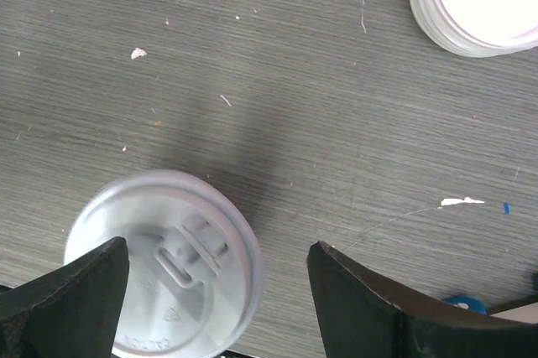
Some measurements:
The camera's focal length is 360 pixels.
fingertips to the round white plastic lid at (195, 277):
1.4 centimetres
